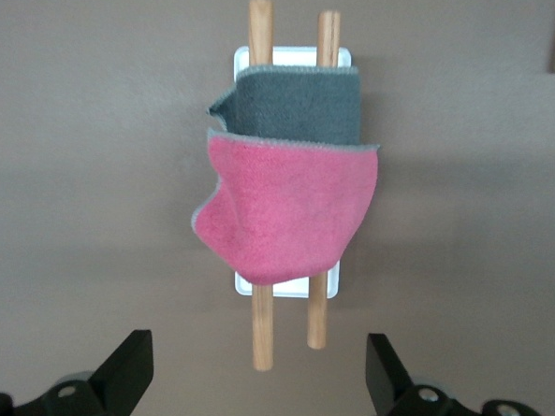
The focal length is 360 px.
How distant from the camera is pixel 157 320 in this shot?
0.399 m

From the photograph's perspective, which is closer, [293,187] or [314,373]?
[293,187]

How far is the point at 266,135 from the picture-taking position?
0.734 feet

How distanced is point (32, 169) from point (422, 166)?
0.393 m

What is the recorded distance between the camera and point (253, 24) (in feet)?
0.701

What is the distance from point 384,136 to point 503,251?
0.172 metres

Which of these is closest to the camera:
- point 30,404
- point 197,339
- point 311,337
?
point 30,404

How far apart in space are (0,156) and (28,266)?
11.9 cm

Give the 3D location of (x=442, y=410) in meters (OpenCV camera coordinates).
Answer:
(0.045, 0.055, 0.096)

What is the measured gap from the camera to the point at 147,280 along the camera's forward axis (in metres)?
0.390

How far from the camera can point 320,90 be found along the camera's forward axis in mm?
229

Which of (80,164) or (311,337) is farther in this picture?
(80,164)

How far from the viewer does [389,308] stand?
1.260 feet

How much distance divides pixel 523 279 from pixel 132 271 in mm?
414

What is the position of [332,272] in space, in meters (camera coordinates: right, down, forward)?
(0.056, 0.065, 0.363)

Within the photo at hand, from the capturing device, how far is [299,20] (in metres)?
0.334

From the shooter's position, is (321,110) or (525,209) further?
(525,209)

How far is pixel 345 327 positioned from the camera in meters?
0.391

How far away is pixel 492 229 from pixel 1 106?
0.505 m

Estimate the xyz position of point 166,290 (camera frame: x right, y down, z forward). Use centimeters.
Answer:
(-12.0, 8.9, 39.1)

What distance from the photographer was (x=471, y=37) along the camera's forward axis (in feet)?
1.084

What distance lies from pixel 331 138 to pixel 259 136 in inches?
1.97

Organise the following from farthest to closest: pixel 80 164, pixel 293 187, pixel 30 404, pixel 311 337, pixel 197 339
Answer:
pixel 197 339 > pixel 80 164 > pixel 311 337 > pixel 293 187 > pixel 30 404
